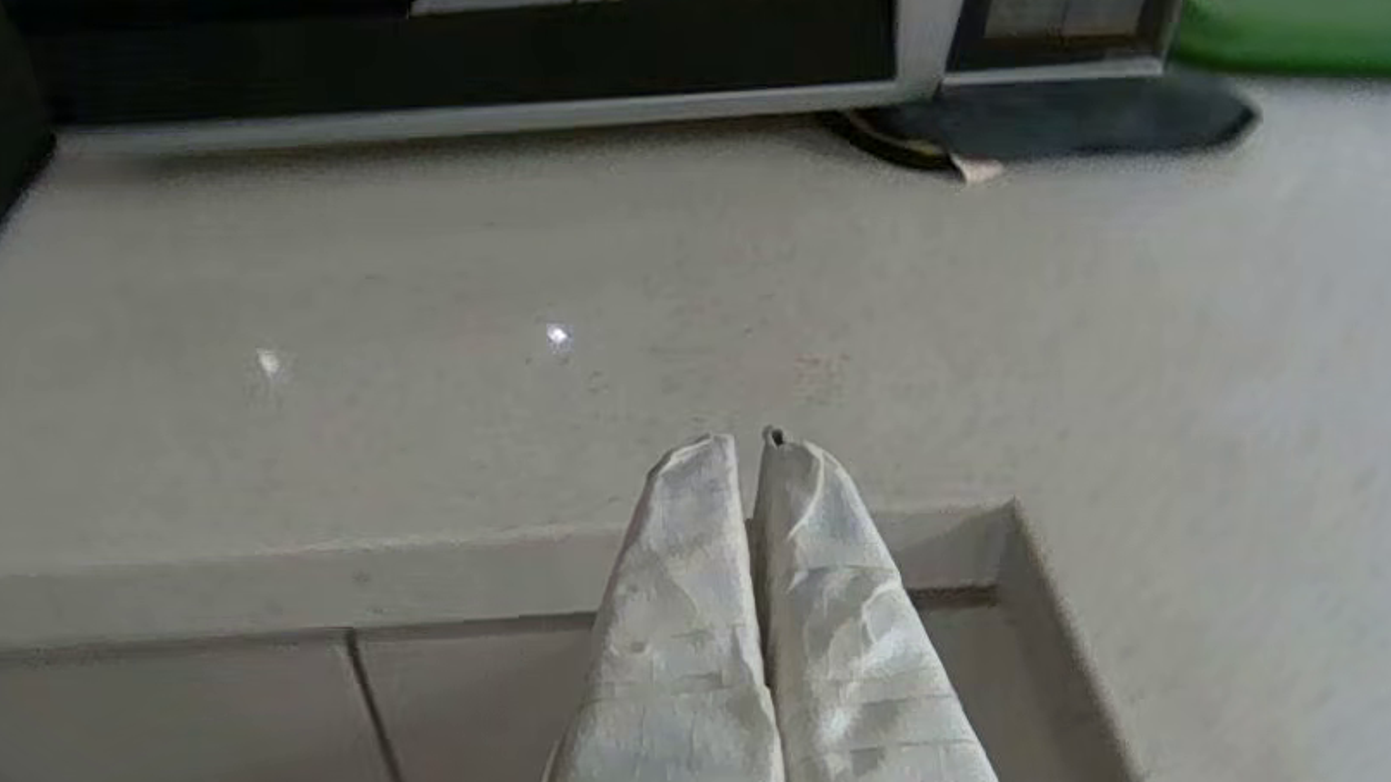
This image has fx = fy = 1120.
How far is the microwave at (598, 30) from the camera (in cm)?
46.4
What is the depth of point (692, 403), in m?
0.382
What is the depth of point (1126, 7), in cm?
46.4
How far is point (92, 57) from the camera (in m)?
0.447
